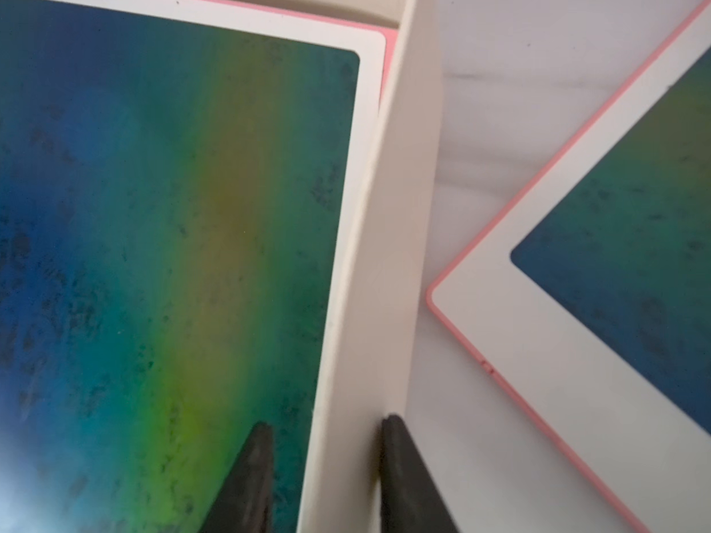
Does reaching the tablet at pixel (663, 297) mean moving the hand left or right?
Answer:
Hmm, right.
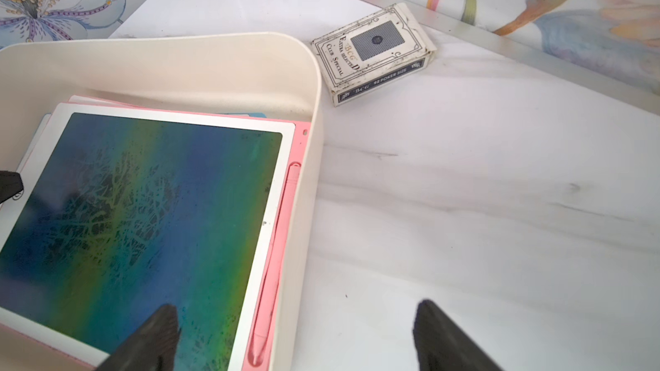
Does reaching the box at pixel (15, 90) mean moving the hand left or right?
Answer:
Hmm, left.
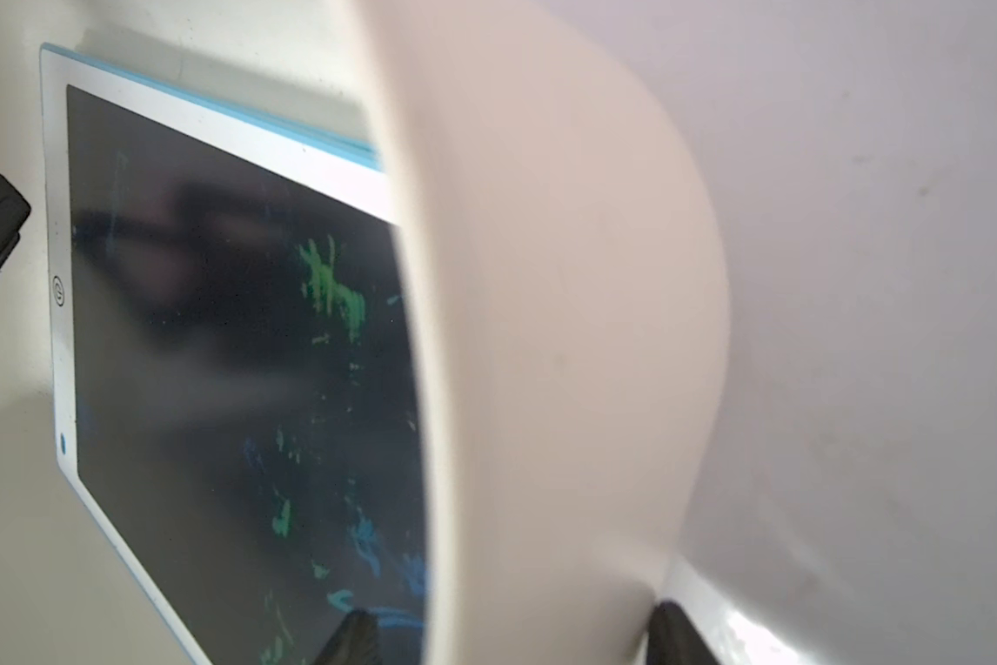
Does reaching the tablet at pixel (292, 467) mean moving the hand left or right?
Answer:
Hmm, left.
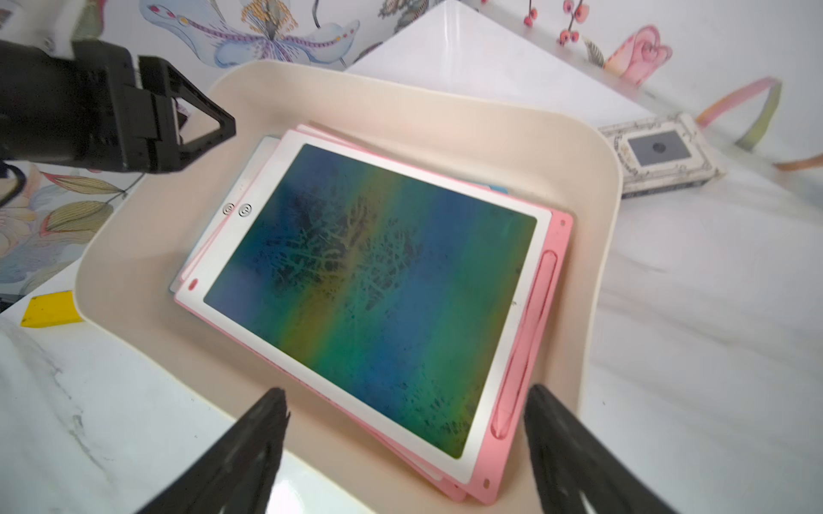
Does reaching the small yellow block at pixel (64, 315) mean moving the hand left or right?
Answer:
Hmm, left.
